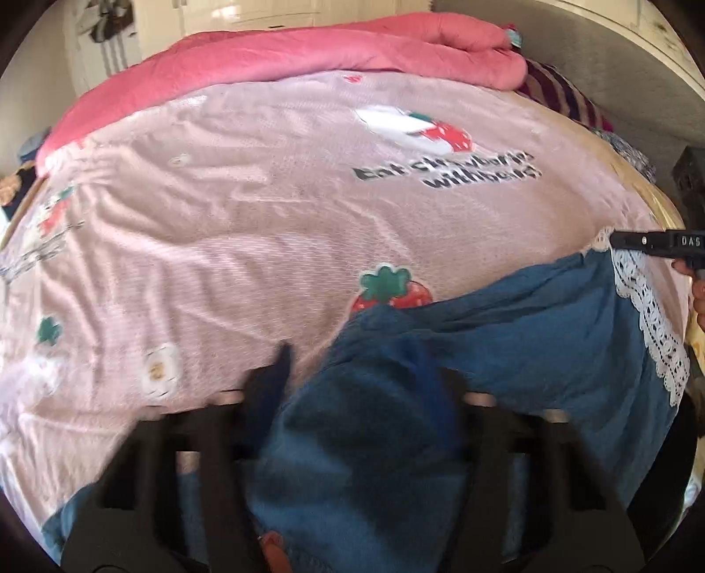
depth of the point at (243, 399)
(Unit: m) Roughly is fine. 0.07 m.
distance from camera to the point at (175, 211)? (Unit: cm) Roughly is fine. 20 cm.
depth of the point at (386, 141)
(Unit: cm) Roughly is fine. 28 cm.
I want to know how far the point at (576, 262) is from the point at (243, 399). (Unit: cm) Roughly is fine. 23 cm.
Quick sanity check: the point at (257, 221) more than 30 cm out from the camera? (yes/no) No.
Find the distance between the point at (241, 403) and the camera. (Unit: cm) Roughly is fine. 7 cm.
